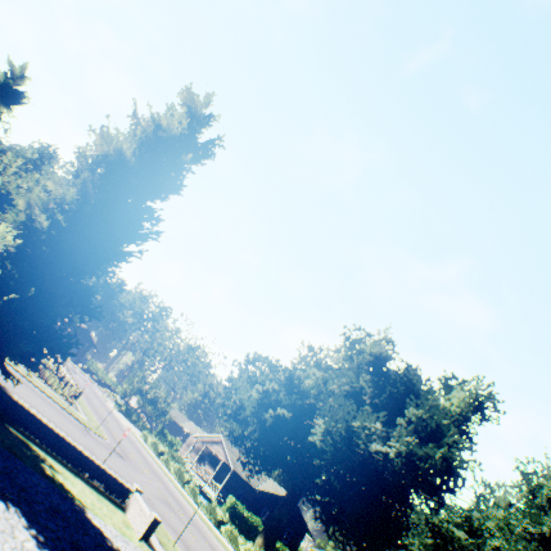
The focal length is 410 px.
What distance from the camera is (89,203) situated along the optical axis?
15.2m

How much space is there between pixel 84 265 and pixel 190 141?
8.08 m

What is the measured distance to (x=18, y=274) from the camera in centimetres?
1420

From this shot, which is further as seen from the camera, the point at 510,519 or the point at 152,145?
the point at 510,519

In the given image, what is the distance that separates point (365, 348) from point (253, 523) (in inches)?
997

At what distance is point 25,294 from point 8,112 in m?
24.1

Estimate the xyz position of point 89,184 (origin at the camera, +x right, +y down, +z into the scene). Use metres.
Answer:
(-8.25, -4.06, 16.88)

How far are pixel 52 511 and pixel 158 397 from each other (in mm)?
57087

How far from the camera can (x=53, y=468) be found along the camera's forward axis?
52.2ft

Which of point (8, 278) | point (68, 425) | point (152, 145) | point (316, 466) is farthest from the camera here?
point (316, 466)

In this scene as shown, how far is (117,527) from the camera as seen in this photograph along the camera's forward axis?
16284mm

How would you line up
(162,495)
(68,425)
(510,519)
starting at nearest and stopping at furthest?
(68,425), (162,495), (510,519)

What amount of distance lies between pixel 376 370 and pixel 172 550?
27.4 m

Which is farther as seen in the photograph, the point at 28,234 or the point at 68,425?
the point at 68,425

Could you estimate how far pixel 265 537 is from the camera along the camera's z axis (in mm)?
39748

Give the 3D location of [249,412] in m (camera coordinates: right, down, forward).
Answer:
(-2.72, 12.47, 40.22)

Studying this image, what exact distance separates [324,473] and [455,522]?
1068 inches

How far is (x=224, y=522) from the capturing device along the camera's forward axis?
124ft

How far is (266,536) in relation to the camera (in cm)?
3978

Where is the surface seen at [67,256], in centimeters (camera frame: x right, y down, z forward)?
(-848, -83, 1575)

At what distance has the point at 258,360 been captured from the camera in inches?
1776

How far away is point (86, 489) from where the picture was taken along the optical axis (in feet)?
55.9

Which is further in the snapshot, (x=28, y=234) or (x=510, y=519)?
(x=510, y=519)
